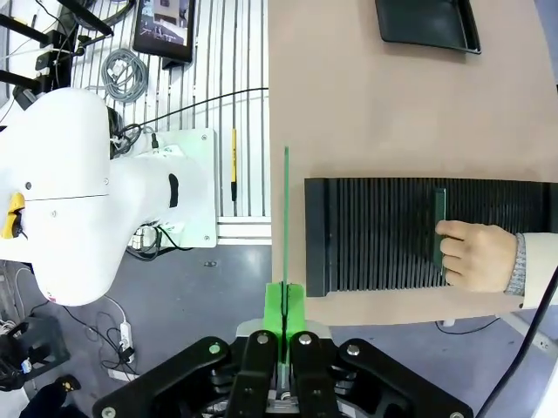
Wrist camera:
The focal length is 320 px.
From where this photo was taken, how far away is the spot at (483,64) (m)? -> approximately 0.436m
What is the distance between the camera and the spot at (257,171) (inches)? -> approximately 24.7in
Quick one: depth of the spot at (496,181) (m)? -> approximately 0.439m
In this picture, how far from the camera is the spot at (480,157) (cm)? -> approximately 45.8cm
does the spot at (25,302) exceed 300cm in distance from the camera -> no
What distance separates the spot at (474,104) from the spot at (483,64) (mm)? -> approximately 89mm
